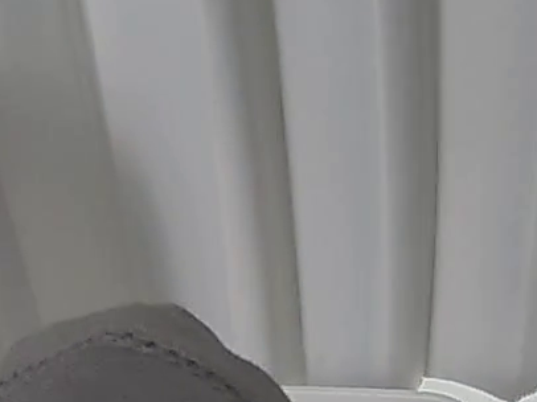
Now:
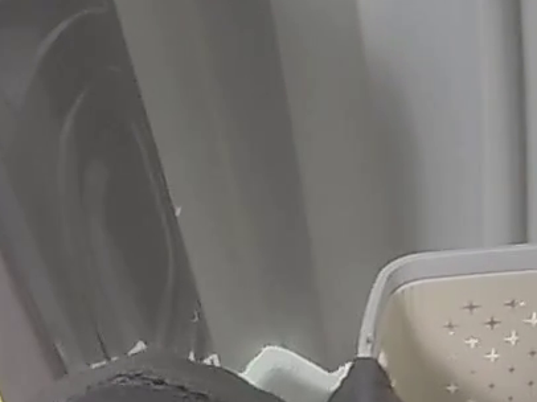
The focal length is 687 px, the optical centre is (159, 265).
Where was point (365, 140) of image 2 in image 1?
[107, 231]
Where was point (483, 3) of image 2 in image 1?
[217, 94]
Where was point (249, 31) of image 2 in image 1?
out of view
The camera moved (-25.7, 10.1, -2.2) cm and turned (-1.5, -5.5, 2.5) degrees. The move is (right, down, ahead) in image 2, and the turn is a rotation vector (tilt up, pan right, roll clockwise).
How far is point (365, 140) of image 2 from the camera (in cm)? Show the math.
Same point in image 1: (107, 231)
Lens distortion: too large to triangulate
Estimated depth ≈ 88.0 cm
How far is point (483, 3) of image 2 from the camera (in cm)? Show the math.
Same point in image 1: (217, 94)
Lens distortion: too large to triangulate
Estimated depth ≈ 73.1 cm
